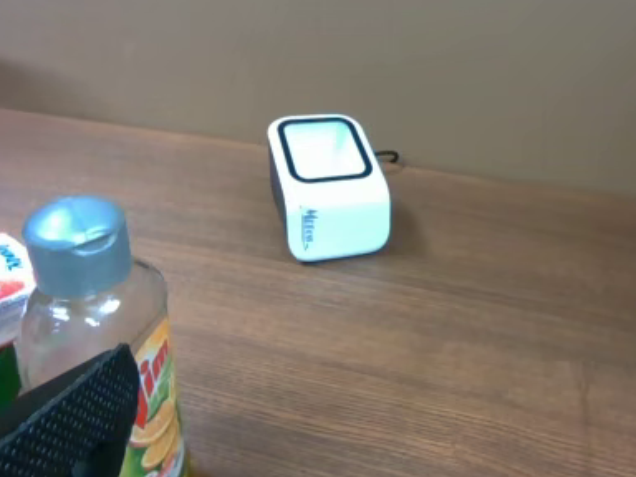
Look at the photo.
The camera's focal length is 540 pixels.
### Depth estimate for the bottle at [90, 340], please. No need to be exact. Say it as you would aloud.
Nineteen centimetres.

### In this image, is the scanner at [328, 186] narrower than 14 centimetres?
Yes.

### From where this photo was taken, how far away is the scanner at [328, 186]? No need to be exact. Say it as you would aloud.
Forty-five centimetres.

